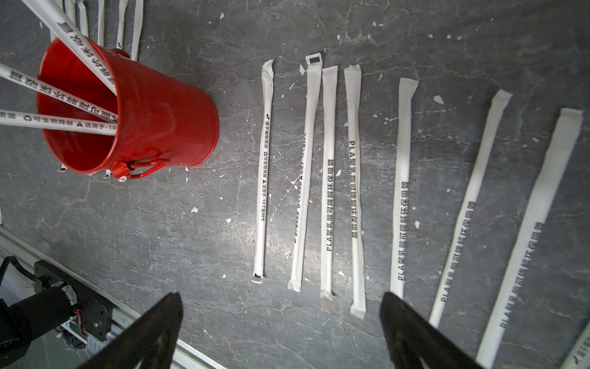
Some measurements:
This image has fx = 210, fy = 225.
> Sweeping right in the camera image, does the gripper travel toward or away from the straw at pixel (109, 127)?
Away from.
> If the camera wanted to lean toward the straw, which way would it lean, left or right?
Left.
